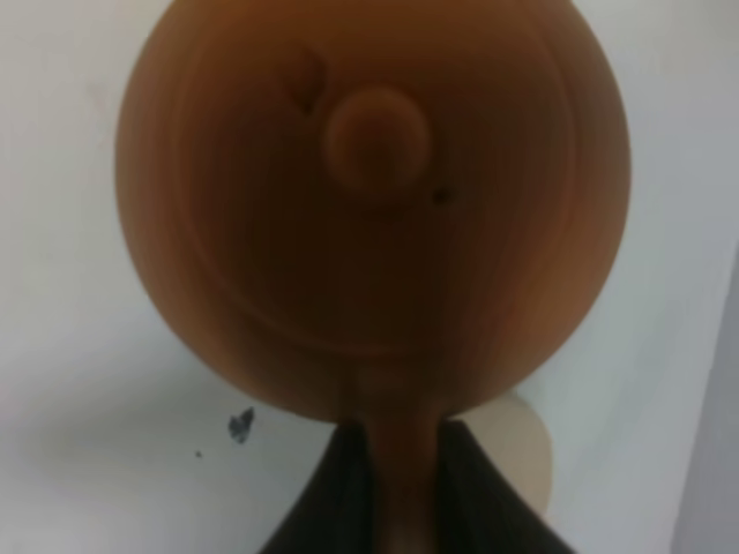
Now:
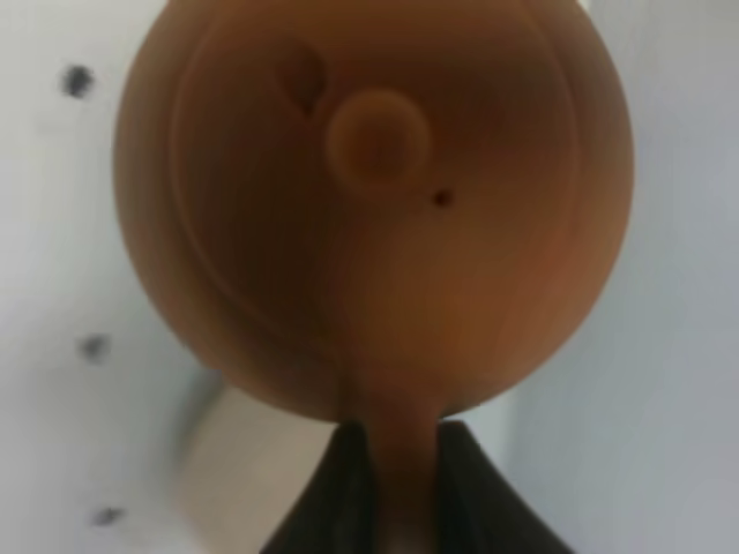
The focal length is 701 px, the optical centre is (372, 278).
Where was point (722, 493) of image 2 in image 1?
out of view
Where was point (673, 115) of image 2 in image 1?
out of view
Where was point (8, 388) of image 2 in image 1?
[180, 474]
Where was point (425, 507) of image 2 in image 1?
on the gripper
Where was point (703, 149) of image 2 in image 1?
out of view
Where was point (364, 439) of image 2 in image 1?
on the gripper
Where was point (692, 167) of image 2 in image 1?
out of view
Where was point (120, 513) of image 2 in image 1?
out of view
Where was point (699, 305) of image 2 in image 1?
out of view
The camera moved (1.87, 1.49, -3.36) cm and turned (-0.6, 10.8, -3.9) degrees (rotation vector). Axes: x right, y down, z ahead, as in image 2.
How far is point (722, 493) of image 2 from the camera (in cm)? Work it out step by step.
Same point in image 1: out of view, so can't triangulate
Estimated depth ≈ 39.8 cm
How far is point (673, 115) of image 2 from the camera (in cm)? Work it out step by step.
Same point in image 1: out of view, so can't triangulate
Estimated depth ≈ 38.3 cm
